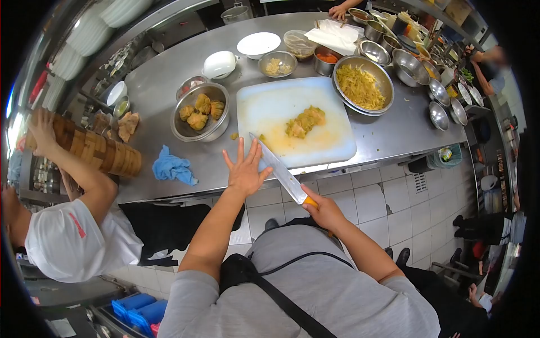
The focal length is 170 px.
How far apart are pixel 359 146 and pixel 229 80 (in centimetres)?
60.0

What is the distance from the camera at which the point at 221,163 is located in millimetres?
626

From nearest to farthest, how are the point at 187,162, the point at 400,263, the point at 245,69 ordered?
the point at 187,162
the point at 245,69
the point at 400,263

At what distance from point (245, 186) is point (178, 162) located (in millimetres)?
313

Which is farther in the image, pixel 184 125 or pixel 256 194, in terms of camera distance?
pixel 256 194

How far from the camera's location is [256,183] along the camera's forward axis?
0.501m

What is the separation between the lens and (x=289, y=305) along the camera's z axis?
19.6 centimetres

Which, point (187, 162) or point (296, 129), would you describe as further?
point (187, 162)

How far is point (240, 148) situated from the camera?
0.519 meters

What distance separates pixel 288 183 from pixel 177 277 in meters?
0.402

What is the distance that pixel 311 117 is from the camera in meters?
0.539

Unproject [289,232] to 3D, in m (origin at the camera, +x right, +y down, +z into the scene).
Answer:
(0.058, 0.154, 0.417)

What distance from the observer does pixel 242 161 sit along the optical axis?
1.717 feet

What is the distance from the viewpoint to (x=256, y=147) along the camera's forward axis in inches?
21.14

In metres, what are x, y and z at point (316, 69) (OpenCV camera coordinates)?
(0.212, -0.433, 0.624)

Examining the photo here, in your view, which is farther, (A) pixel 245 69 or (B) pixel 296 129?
(A) pixel 245 69

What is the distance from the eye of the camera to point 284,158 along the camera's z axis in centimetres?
55.2

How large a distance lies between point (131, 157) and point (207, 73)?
0.522 meters

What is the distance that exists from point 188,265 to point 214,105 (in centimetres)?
51.4

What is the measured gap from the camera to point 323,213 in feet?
1.398

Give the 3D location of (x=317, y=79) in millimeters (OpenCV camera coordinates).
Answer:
(197, -354, 585)

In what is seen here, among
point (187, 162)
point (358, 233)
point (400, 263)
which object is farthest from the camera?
point (400, 263)

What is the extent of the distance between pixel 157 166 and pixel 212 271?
1.610ft
